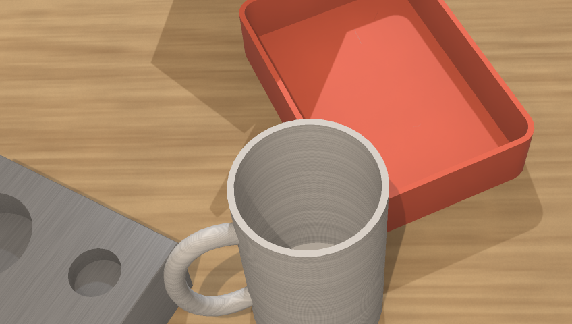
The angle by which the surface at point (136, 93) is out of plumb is 90 degrees.
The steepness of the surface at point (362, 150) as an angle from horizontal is 90 degrees.
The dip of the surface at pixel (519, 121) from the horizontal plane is 90 degrees.
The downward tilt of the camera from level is 56 degrees.
